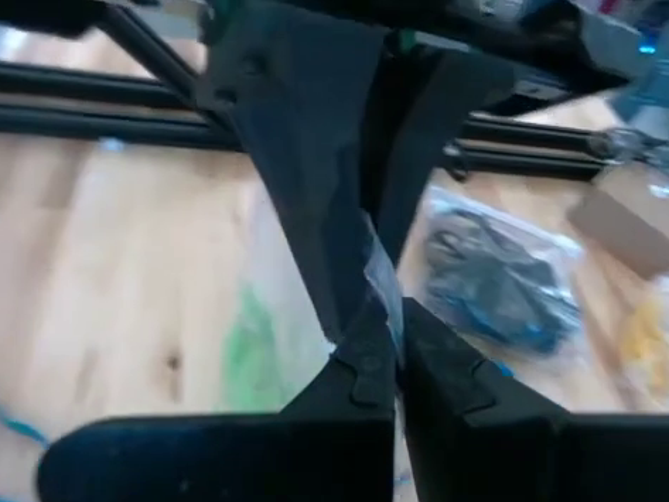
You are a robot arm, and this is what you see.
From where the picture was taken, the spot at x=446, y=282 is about 335 millimetres away.
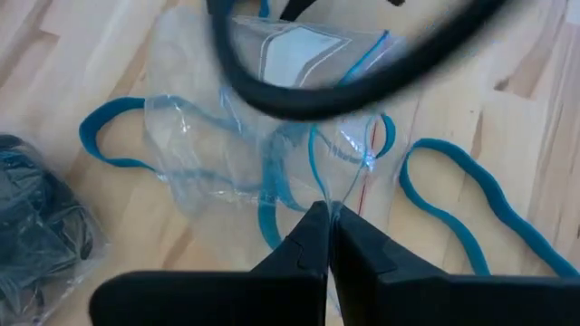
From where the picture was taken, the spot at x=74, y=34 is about 258 millimetres away.
